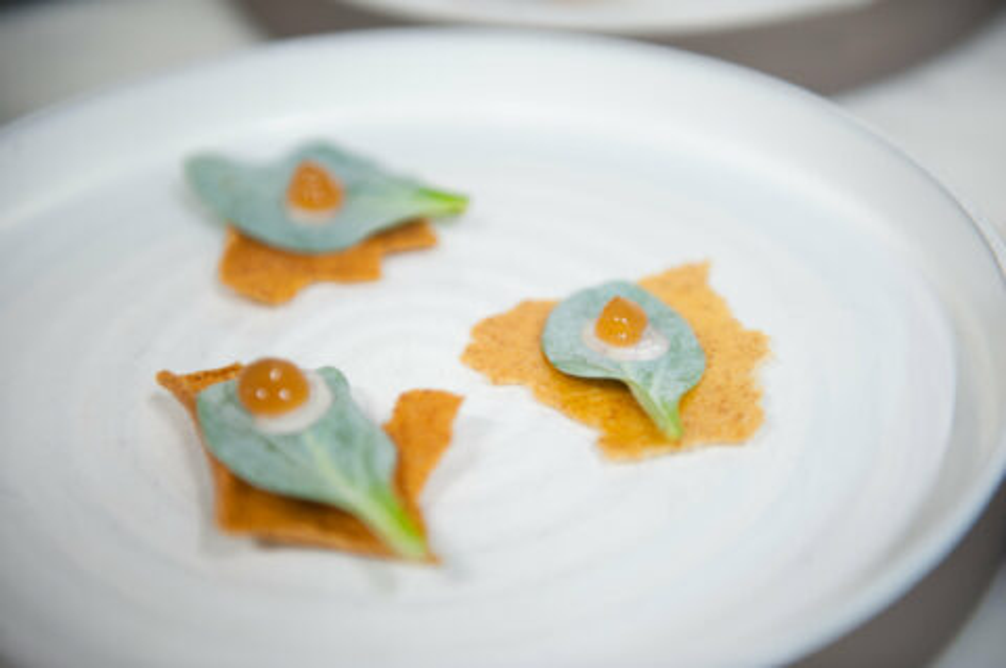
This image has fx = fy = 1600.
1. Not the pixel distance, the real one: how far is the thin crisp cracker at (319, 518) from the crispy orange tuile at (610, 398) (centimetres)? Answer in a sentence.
Measured in 3D, the distance from the thin crisp cracker at (319, 518) to the crispy orange tuile at (610, 398) is 5.7 centimetres.
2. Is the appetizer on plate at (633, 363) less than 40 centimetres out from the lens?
Yes.
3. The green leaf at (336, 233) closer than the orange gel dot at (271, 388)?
No.
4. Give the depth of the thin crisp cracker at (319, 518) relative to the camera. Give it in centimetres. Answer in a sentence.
The distance from the camera to the thin crisp cracker at (319, 518) is 25.8 centimetres.
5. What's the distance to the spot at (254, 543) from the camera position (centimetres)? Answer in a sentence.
The spot at (254, 543) appears at a camera distance of 25.6 centimetres.
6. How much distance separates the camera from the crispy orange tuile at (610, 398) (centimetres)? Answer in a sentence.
Relative to the camera, the crispy orange tuile at (610, 398) sits at a depth of 28.2 centimetres.
